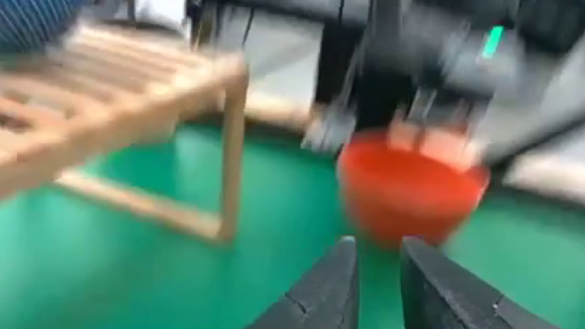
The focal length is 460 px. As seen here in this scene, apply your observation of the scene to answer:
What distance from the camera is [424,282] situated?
3.18 inches

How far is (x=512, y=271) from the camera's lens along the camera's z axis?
438 mm

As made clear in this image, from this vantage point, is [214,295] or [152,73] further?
[214,295]

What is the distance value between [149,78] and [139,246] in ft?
0.566

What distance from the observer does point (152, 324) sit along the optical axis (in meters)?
0.344

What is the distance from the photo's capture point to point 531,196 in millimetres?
577

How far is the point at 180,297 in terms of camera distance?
1.222 feet

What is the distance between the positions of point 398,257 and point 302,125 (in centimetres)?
30.6

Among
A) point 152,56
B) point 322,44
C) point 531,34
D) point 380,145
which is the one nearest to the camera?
point 531,34

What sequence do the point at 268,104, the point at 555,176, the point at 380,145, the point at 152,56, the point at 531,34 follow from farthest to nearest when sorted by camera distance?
the point at 268,104 > the point at 555,176 > the point at 380,145 > the point at 152,56 > the point at 531,34

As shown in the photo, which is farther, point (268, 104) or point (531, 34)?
point (268, 104)

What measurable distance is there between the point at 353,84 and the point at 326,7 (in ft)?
1.594

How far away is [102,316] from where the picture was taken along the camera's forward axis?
346 mm

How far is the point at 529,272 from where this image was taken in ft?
1.438

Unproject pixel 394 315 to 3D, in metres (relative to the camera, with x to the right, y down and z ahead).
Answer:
(0.085, 0.125, 0.370)

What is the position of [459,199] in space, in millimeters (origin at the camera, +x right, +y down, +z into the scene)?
(174, 36, 462)

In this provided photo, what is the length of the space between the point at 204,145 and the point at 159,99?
335 millimetres

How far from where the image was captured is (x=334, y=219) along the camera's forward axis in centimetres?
49.5

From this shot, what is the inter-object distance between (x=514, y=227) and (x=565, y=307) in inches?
5.23

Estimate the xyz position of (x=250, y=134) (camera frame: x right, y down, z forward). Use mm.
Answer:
(-59, -43, 670)

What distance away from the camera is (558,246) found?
49.0 cm

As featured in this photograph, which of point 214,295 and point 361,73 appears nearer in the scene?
point 214,295

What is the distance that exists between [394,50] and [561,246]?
0.980 ft
